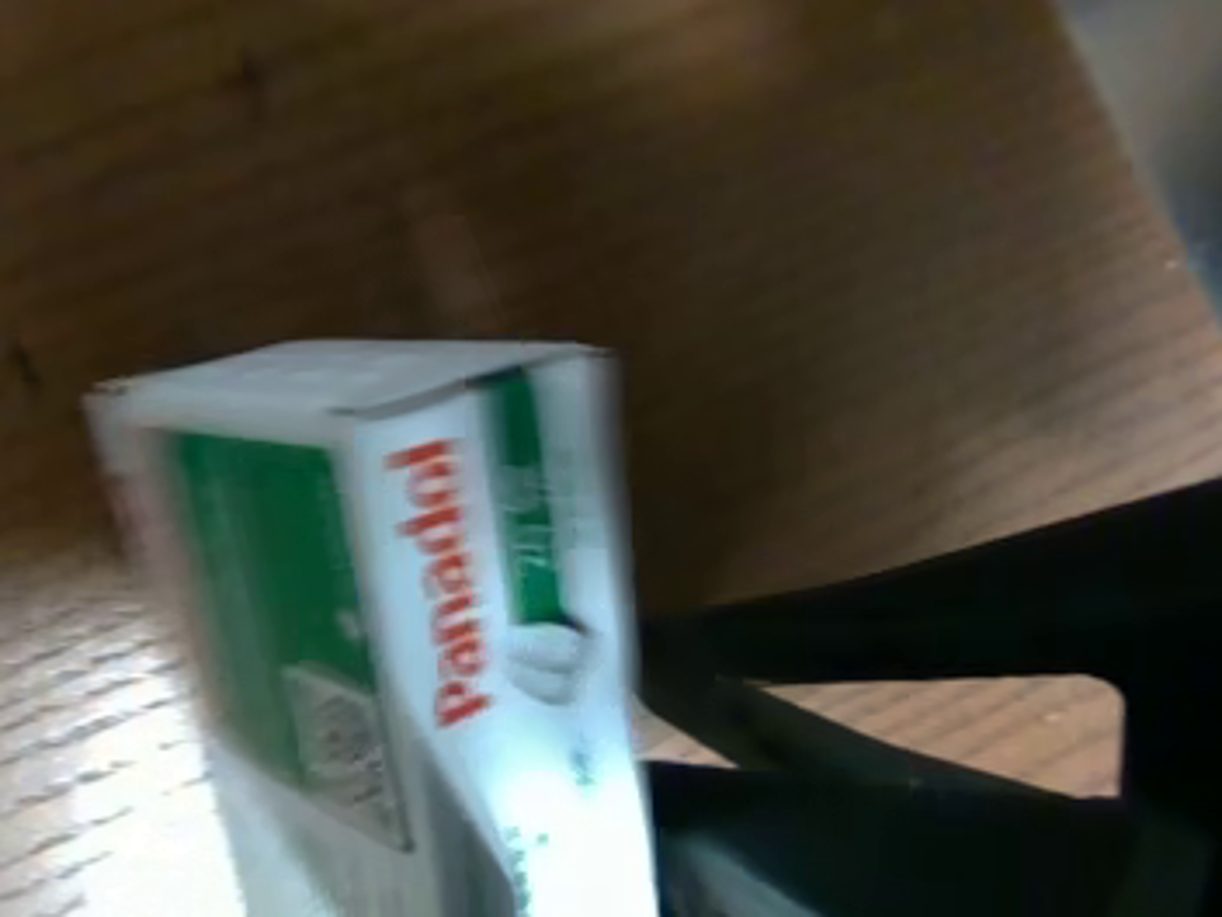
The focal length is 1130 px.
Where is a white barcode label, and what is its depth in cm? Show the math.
Location: (338, 717)
Edges: (325, 672), (361, 828)
Apparent size = √((361 - 325)² + (828 - 672)²) = 160 px
Real size ≈ 1.5 cm
Distance from the camera = focal length · real size / apparent size = 1130 · 1.5 / 160 = 10.6 cm
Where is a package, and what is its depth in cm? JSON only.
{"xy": [369, 481], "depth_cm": 8.1}
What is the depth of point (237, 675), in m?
0.114
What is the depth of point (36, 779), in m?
0.132
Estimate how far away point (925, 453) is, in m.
0.157
